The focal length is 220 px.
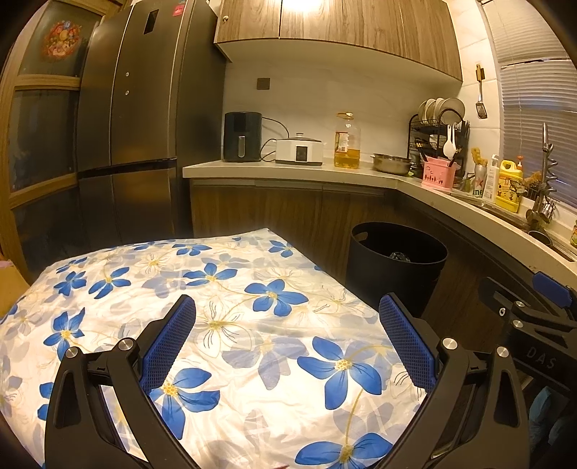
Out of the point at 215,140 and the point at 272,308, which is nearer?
the point at 272,308

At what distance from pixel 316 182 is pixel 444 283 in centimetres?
65.7

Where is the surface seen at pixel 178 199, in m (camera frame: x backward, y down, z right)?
(-0.924, -0.168, -0.495)

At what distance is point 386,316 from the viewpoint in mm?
103

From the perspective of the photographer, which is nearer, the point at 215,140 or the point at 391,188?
the point at 391,188

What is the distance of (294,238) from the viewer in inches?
41.18

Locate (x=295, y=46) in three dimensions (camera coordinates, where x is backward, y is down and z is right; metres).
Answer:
(-0.941, -1.097, 0.047)

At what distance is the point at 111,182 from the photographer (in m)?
0.819

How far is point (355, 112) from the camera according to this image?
1.303m

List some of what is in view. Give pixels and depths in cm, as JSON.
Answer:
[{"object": "tall fridge", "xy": [137, 126], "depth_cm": 72.4}]

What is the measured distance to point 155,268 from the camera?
0.403 m

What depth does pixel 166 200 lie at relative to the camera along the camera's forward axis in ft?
2.816

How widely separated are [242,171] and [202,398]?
87.4 centimetres

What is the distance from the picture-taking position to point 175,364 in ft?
0.690

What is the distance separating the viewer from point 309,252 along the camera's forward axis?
107.2 centimetres

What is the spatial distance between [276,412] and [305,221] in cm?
87.8

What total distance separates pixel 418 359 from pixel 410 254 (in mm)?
534

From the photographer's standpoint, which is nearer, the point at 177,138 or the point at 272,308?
the point at 272,308
